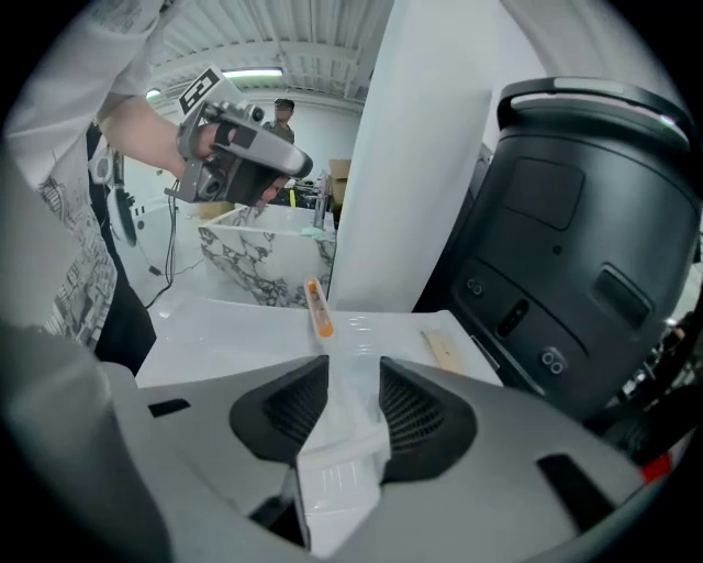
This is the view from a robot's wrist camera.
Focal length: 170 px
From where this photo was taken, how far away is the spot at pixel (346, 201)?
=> 437 millimetres.
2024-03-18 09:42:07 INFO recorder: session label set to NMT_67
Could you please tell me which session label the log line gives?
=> The session label is NMT_67.
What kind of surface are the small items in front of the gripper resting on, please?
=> A white, flat surface
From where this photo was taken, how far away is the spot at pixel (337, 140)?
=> 2386 millimetres.
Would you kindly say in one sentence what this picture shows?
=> It shows a wide-angle view from a gripper over a white surface, with a person holding a handheld device on the left and a large black machine on the right.
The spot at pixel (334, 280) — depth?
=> 473 millimetres.
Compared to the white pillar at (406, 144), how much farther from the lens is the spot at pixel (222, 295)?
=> 302 millimetres.
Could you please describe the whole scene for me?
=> A gripper with dark ribbed fingers is in the foreground, holding a clear and white item over a white surface where a slim orange and white object also lies. A person on the left holds a grey handheld device, and a large black machine stands on the right. Behind them are a marble-patterned basin, a white pillar and another person in the background.
